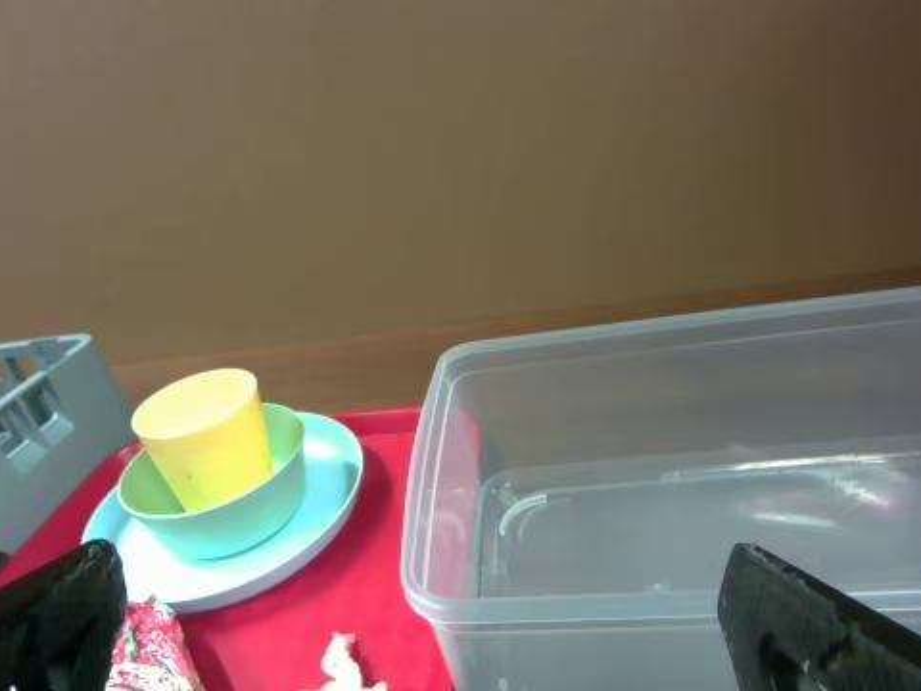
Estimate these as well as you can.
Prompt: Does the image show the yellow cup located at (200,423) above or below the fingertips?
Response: above

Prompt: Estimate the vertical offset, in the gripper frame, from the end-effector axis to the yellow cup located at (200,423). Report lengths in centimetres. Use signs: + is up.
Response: -11.6

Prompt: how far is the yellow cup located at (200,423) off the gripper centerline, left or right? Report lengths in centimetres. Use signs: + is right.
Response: -12.7

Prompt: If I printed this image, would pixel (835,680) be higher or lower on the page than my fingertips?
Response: lower

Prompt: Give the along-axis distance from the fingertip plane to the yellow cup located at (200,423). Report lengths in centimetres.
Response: 22.9

